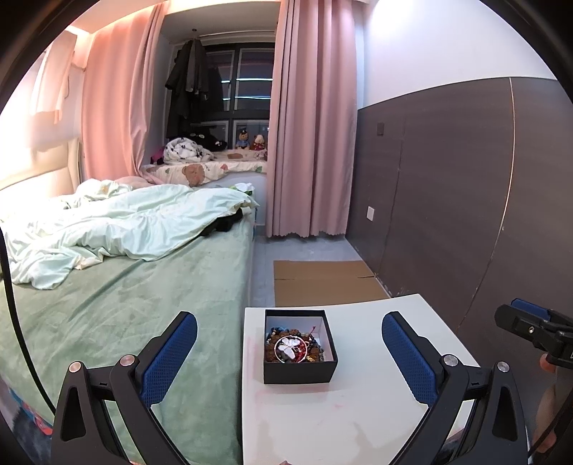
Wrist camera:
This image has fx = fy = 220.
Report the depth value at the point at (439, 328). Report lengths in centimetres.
It's roughly 38.4 cm from the lens.
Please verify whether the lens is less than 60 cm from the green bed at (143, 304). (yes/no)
yes
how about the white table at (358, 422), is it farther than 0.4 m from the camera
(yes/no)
no
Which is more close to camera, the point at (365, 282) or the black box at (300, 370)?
Pretty sure it's the black box at (300, 370).
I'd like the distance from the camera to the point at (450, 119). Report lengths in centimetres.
Maybe 63.8 cm.
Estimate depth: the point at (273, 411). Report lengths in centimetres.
24.8 cm.
